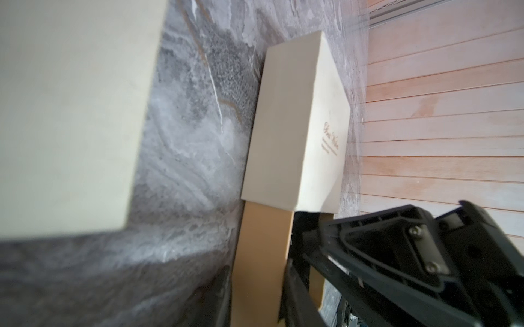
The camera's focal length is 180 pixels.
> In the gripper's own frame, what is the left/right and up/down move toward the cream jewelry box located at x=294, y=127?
right by 19 millimeters / up by 63 millimeters
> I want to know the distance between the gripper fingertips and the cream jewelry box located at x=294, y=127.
roughly 72 millimeters
